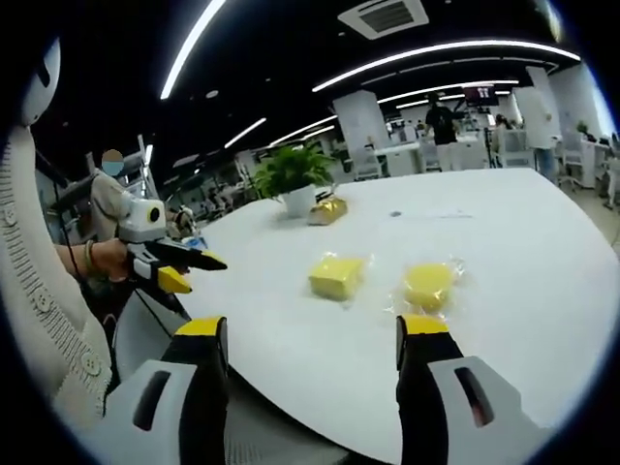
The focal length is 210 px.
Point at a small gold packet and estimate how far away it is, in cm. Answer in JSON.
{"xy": [327, 210], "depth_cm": 73.7}
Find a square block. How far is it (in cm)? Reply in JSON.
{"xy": [336, 276], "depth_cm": 35.9}
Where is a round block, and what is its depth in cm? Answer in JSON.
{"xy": [430, 285], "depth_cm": 25.4}
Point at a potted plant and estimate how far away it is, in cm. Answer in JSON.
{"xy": [295, 179], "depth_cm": 86.0}
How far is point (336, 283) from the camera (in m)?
0.352
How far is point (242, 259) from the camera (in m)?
0.691
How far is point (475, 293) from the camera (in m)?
0.235
